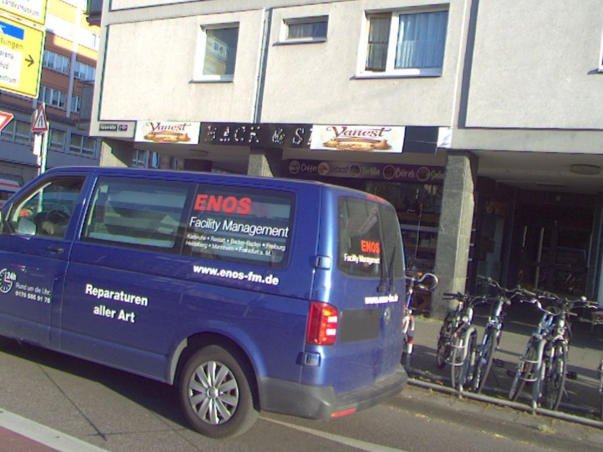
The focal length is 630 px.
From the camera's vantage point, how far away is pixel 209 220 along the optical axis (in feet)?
15.8

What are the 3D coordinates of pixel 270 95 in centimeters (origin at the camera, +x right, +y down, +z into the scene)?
(-70, -274, 1374)

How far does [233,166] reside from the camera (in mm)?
20629

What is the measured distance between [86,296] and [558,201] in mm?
14326

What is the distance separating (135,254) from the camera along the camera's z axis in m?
4.97

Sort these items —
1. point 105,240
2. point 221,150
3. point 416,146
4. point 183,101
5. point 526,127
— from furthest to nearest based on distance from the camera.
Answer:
1. point 221,150
2. point 183,101
3. point 416,146
4. point 526,127
5. point 105,240

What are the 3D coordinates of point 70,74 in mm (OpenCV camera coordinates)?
(-19386, -12218, 51730)

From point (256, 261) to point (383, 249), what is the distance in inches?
40.8

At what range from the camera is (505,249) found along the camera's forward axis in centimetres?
1657

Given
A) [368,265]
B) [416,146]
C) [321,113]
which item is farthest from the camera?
[321,113]

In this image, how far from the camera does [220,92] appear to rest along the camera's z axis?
14.4 meters

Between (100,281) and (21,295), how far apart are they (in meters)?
1.00

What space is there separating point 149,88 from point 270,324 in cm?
1227

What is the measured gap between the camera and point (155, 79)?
15.4 m

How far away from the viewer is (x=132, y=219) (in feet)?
17.4

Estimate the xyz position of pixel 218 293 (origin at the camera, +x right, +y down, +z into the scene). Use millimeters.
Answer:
(-618, 476, 4589)

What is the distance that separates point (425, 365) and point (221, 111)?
8389 millimetres

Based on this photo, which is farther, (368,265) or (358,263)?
(368,265)

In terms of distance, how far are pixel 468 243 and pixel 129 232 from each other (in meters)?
8.13

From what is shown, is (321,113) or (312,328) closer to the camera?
(312,328)

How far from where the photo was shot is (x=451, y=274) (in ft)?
39.0

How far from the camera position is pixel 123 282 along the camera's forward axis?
501 centimetres
